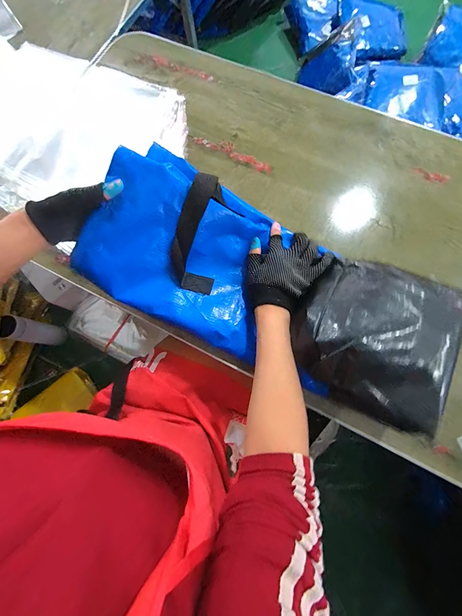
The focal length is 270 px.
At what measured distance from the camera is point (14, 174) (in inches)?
20.84

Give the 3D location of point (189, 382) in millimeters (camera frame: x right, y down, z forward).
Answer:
(-75, 135, 497)

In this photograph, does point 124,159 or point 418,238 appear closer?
point 124,159

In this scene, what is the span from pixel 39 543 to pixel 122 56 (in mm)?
853

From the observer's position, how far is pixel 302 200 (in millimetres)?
500

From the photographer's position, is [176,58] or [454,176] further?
[176,58]

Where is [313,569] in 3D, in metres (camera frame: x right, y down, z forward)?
(0.063, 0.198, 0.211)

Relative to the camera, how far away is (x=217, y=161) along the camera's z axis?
0.52m

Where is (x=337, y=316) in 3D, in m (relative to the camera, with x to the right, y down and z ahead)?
(0.149, 0.011, 0.372)

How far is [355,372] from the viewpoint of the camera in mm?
339

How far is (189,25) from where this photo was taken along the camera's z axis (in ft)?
3.41

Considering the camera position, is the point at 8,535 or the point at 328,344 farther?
the point at 328,344

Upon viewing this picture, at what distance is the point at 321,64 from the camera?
3.167 ft

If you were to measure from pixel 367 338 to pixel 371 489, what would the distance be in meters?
0.65

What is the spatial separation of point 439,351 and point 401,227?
251 mm

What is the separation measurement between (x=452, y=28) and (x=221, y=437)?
161.2 centimetres

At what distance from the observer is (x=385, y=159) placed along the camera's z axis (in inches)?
19.93

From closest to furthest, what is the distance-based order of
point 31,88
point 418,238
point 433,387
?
point 433,387, point 418,238, point 31,88

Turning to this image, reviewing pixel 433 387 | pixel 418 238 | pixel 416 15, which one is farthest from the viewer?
pixel 416 15

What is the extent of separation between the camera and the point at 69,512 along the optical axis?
7.05 inches

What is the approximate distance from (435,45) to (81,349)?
1751 mm

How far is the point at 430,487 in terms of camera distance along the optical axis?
642 mm

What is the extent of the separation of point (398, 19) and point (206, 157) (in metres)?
1.24
